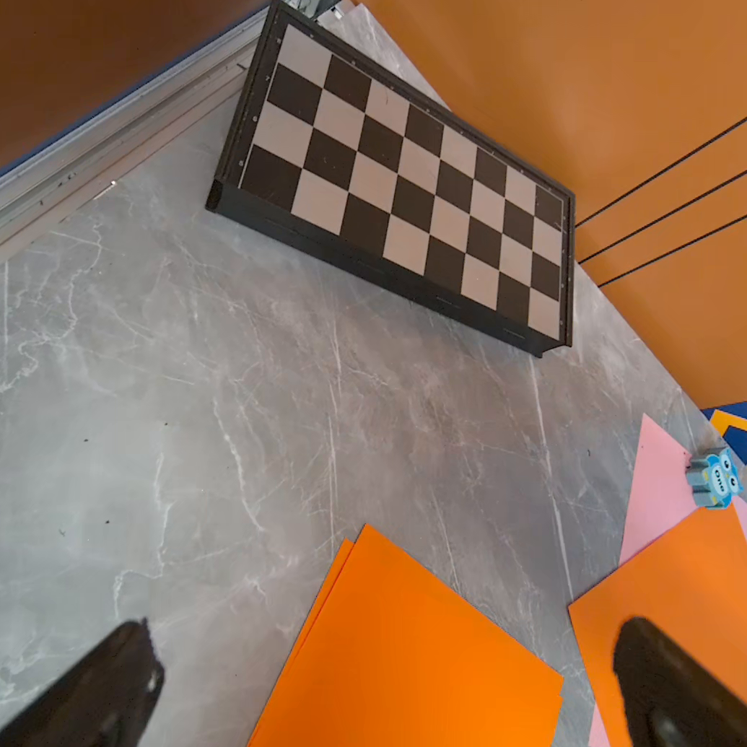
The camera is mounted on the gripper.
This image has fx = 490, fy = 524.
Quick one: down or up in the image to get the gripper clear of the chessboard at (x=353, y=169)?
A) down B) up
A)

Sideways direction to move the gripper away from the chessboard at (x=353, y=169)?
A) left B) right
B)

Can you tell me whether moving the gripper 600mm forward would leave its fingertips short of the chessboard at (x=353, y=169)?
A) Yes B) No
B)

